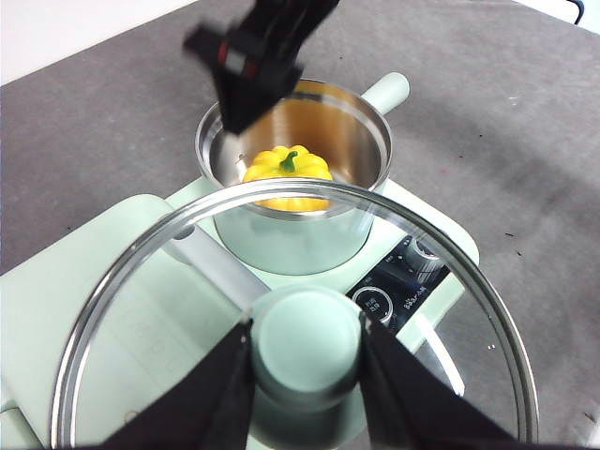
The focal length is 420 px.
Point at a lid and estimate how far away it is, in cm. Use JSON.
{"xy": [178, 290], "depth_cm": 31.7}
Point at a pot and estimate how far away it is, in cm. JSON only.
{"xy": [340, 126], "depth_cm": 39.7}
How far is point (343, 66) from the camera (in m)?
0.642
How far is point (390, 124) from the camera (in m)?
0.567
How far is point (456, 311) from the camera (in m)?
0.406
